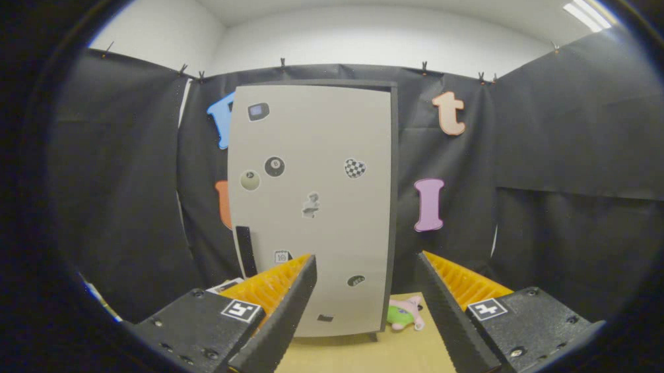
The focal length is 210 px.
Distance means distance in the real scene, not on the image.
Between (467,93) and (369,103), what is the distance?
89.2 centimetres

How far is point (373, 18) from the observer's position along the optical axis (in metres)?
0.96

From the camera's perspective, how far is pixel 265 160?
471 millimetres

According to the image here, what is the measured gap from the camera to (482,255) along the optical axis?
96.0 cm

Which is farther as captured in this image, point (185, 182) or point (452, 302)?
point (185, 182)

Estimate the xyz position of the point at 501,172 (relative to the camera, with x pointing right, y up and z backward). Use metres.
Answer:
(0.907, 0.071, -0.878)

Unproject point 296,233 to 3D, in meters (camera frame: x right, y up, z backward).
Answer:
(-0.086, -0.127, -0.485)

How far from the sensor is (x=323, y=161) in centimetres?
47.4

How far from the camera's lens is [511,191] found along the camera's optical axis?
0.81 metres

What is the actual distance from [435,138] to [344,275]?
0.86m

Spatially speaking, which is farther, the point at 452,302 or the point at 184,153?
the point at 184,153

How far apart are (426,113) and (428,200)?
0.52 metres

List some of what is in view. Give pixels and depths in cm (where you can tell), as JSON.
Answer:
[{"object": "shoe cabinet", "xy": [314, 197], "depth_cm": 47.9}, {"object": "light wooden table", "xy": [340, 368]}, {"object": "dark vertical handle", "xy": [245, 251]}]

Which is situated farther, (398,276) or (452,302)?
(398,276)

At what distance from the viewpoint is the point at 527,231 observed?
68.7 cm

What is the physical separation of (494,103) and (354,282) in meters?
1.26

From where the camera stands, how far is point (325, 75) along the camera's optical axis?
3.235 feet

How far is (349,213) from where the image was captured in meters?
0.48
